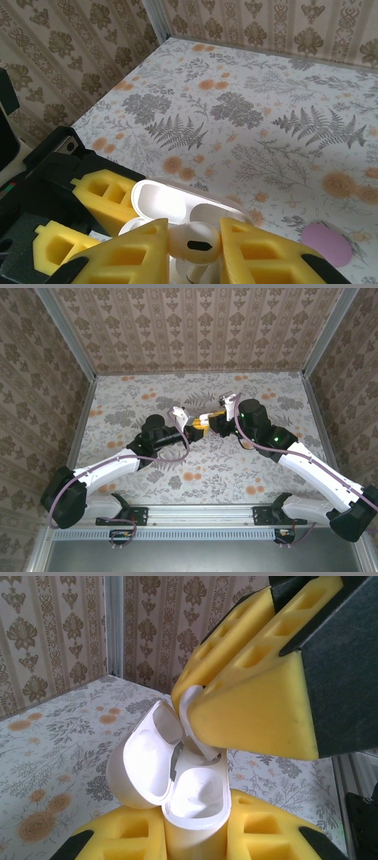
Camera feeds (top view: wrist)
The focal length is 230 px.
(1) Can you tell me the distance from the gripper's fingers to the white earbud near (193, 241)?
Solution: ~1.6 centimeters
